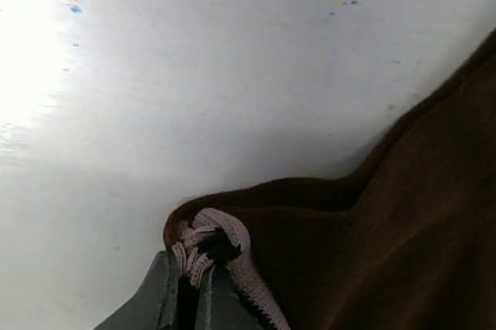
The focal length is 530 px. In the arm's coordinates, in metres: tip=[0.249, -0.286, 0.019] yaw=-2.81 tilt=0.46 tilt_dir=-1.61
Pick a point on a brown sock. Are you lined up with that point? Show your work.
Brown sock: at (492, 201)
Where the gripper would land: (191, 244)
Offset right in the picture ~ 0.096 m
Offset up in the picture ~ 0.008 m
Picture right, in the arm's axes = (cos(yaw), sin(yaw)) = (cos(-2.81), sin(-2.81)) = (-0.946, -0.326)
Picture up, in the arm's axes = (-sin(yaw), cos(yaw)) = (0.326, -0.946)
Move = offset right * picture right + offset up * picture up = 0.096 * (-0.946, -0.326) + 0.008 * (0.326, -0.946) = (-0.088, -0.039) m
Target = tip + move = (0.249, -0.286) + (-0.088, -0.039) = (0.161, -0.325) m
Distance to move = sqrt((-0.088)**2 + (-0.039)**2) = 0.096 m
Lined up (within 0.02 m)? 0.096 >= 0.02, so no
